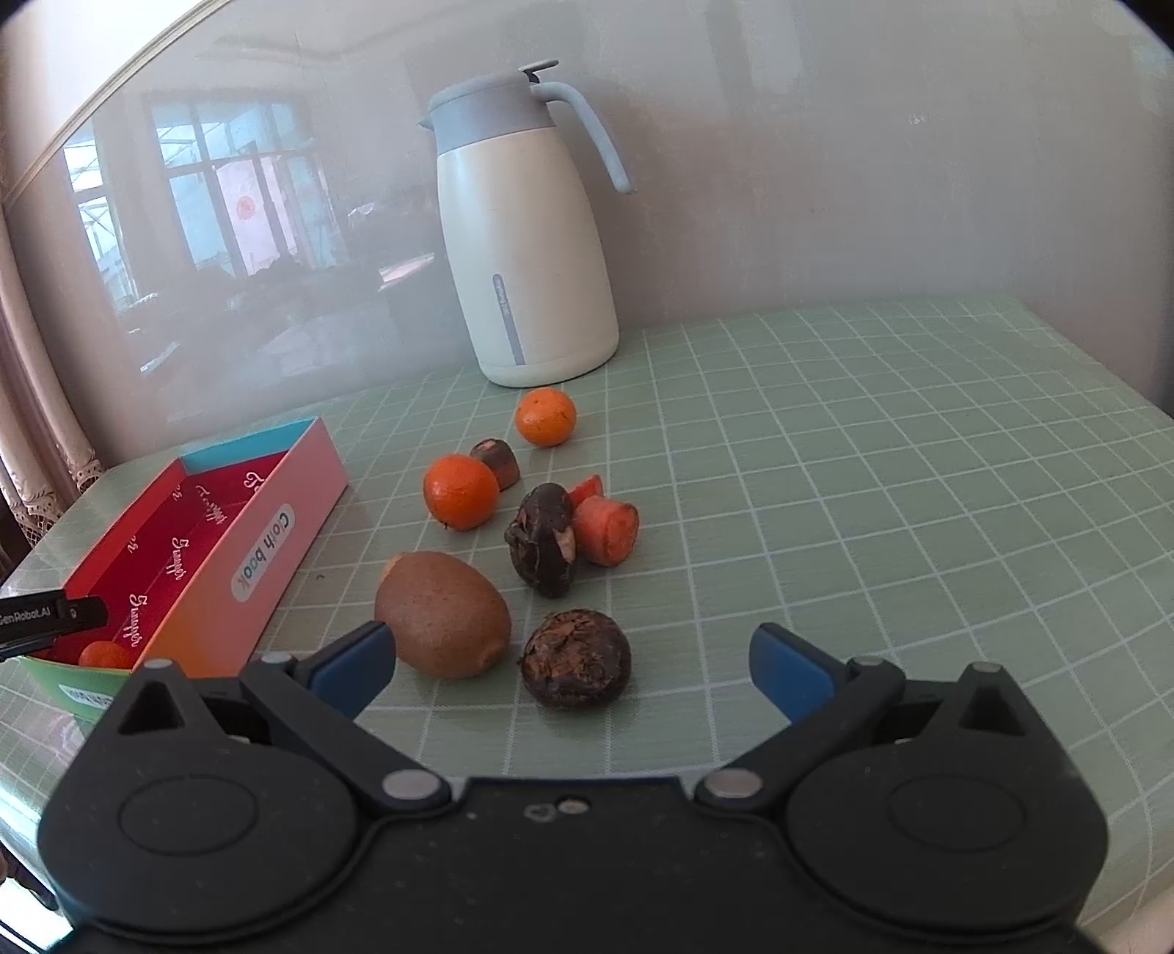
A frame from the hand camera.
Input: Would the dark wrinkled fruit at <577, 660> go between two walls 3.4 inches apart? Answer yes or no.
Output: Yes
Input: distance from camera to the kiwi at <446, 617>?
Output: About 8 inches
